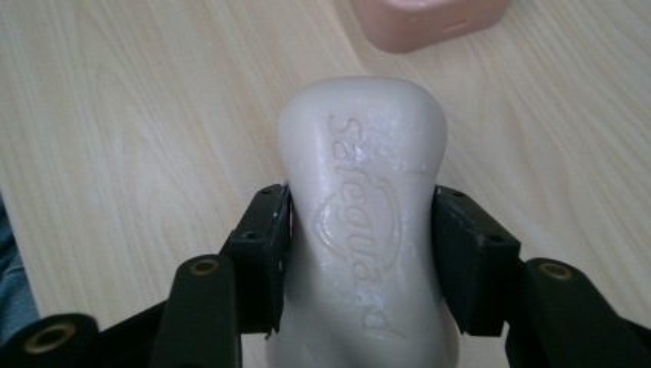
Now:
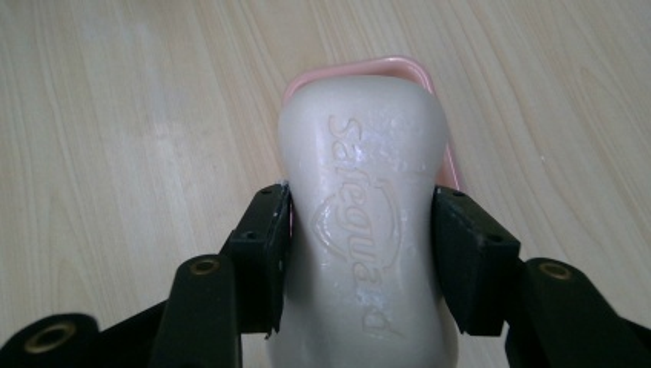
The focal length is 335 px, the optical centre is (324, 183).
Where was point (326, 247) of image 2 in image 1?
moved
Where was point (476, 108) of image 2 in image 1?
out of view
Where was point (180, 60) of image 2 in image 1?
out of view
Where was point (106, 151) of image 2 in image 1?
out of view
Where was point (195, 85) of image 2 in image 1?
out of view
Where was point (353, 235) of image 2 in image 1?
moved
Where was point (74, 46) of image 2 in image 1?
out of view
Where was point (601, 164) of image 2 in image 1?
out of view
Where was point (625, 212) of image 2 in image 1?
out of view
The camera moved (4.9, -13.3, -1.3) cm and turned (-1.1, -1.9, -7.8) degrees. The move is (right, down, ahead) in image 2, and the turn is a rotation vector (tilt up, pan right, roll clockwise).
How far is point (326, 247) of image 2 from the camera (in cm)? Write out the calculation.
In image 1: it moved, so can't triangulate
Estimated depth ≈ 7.1 cm
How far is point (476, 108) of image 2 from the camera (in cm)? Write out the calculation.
In image 1: out of view, so can't triangulate
Estimated depth ≈ 21.7 cm
